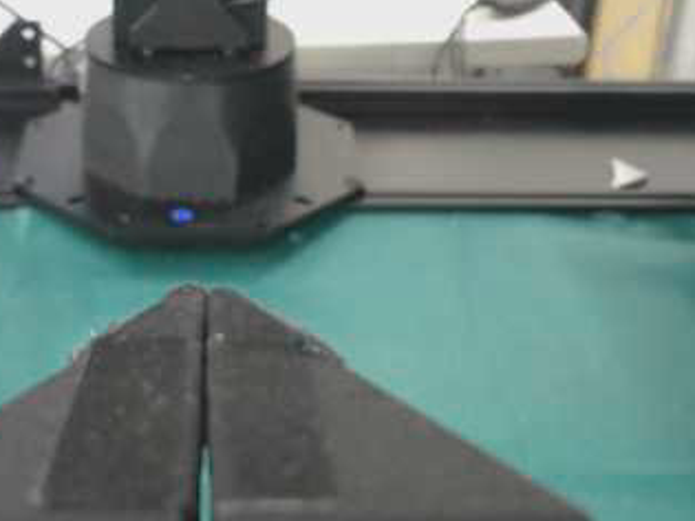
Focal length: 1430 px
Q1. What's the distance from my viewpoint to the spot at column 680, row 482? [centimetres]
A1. 62.9 centimetres.

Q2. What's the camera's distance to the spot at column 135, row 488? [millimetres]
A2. 99 millimetres.

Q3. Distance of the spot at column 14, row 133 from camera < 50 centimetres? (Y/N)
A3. N.

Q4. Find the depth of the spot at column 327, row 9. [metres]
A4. 1.209 metres.

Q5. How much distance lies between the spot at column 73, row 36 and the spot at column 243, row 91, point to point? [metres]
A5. 0.353 metres.

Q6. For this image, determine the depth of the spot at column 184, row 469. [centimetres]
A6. 10.9 centimetres.

